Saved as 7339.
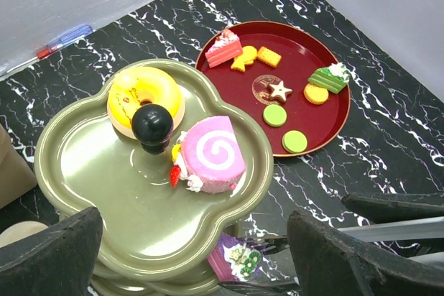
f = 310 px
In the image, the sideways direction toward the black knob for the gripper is left.
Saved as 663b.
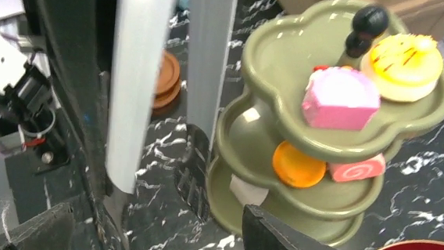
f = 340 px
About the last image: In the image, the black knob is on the right.
